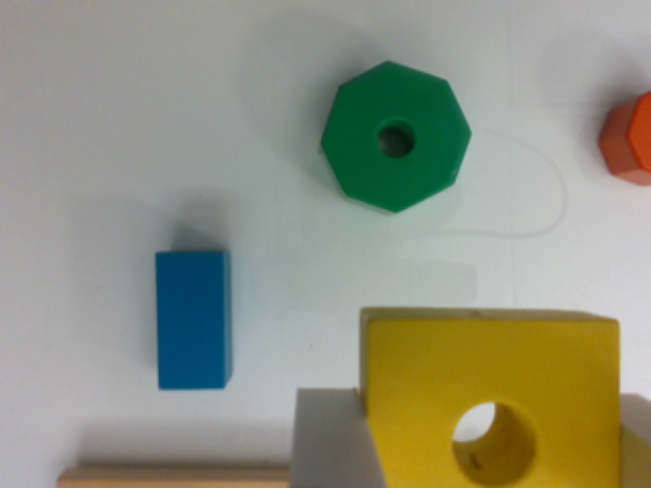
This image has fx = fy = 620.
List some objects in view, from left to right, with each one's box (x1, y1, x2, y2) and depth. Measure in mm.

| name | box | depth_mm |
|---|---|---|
| blue rectangular block | [157, 252, 232, 390] | 268 |
| green octagonal block | [321, 61, 472, 211] | 290 |

